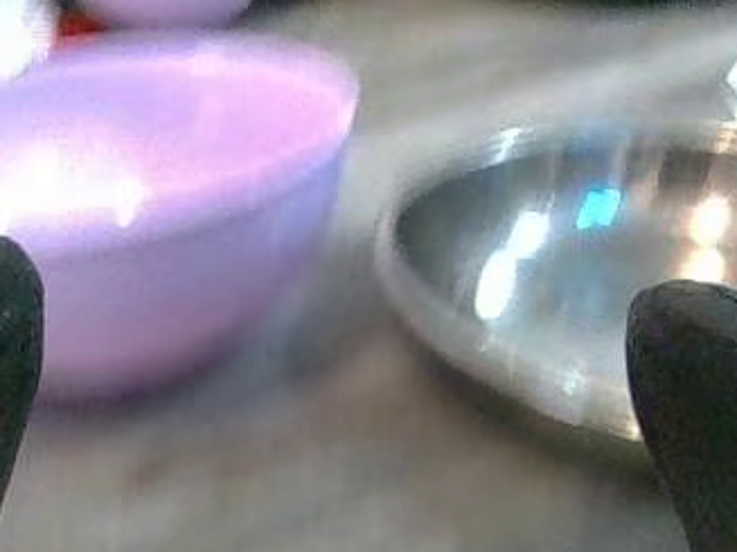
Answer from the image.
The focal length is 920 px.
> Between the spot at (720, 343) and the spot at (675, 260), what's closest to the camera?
spot at (720, 343)
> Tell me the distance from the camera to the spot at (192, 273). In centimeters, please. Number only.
20.6
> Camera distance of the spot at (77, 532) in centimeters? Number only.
18.6
